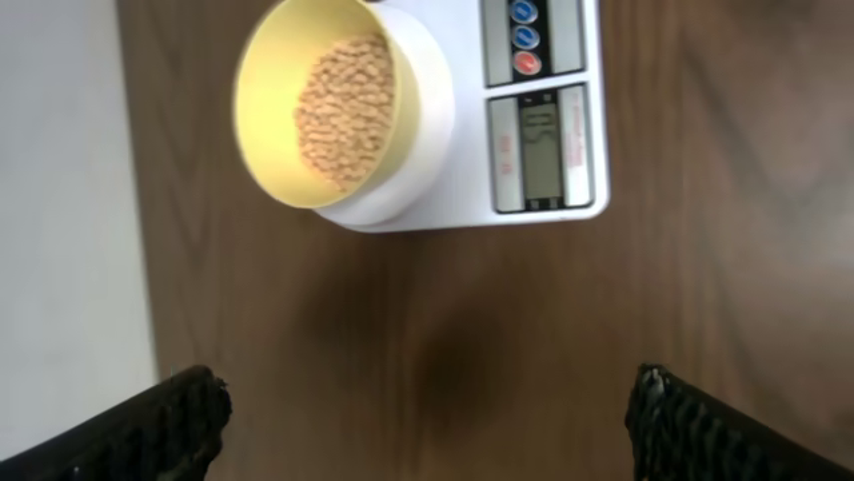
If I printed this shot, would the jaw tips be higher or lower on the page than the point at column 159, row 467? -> higher
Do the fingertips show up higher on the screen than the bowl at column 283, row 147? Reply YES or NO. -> NO
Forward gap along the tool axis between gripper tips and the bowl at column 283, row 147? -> 8 in
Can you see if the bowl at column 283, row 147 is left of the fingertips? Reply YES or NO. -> YES
